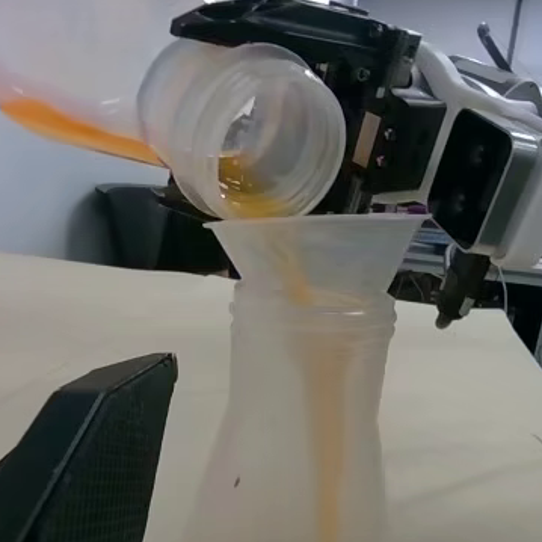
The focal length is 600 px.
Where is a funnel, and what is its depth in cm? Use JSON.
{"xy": [317, 258], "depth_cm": 13.1}
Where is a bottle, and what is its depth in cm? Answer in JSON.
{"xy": [213, 127], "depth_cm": 14.0}
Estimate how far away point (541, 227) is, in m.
0.179
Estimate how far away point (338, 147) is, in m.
0.147
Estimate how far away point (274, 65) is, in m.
0.139
